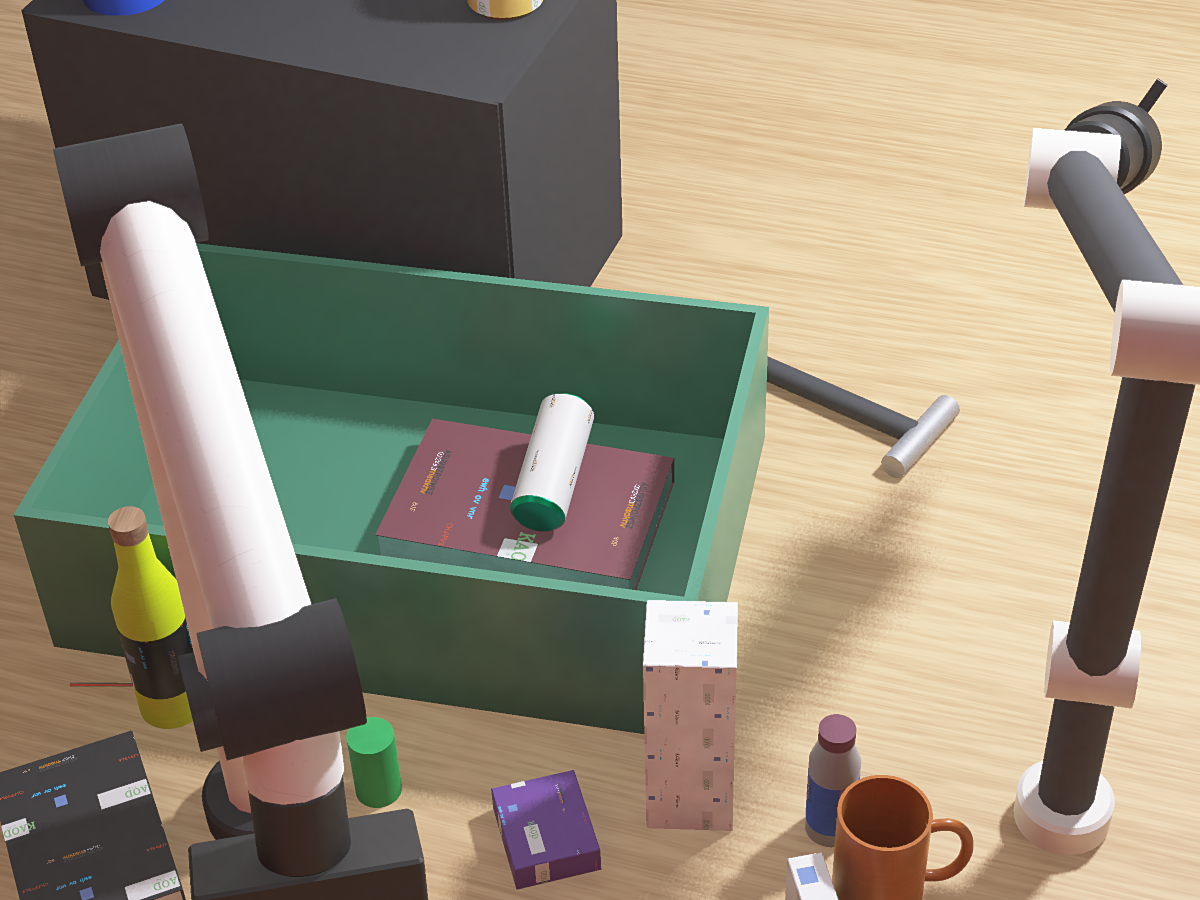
1. depth check: the spot at pixel (1027,79) vs the box at pixel (690,714), which is farther
spot at pixel (1027,79)
2. Checking: how far is the spot at pixel (859,288) from the bottle at pixel (830,776), in m?
0.76
3. Looking at this photo, would you say the cylinder at pixel (374,763) is nearer to the camera than the spot at pixel (633,12)?
Yes.
4. From the camera's viewpoint, is the book at pixel (481,526) closer in than the bottle at pixel (830,776)?
No.
5. What's the camera's distance to the spot at pixel (152,509), in m?
2.04
